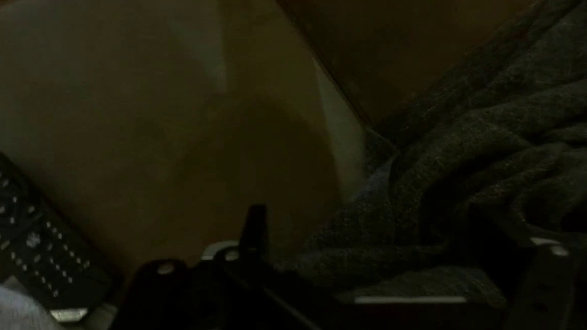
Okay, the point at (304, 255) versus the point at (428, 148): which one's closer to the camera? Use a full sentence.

Between the point at (304, 255) and the point at (428, 148), the one more in the foreground is the point at (304, 255).

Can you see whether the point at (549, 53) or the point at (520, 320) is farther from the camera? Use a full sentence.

Comparing the point at (549, 53) with the point at (520, 320), the object at greater depth is the point at (549, 53).

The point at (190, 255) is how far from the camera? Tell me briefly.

The depth of the point at (190, 255) is 35.2 centimetres.

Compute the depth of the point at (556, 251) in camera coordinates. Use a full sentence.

Seen from the camera, the point at (556, 251) lies at a depth of 11.5 centimetres.

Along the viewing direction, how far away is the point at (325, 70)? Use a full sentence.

Relative to the camera, the point at (325, 70) sits at a depth of 46.6 centimetres.

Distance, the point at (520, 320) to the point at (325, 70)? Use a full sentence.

The distance of the point at (520, 320) from the point at (325, 70) is about 41.7 centimetres.

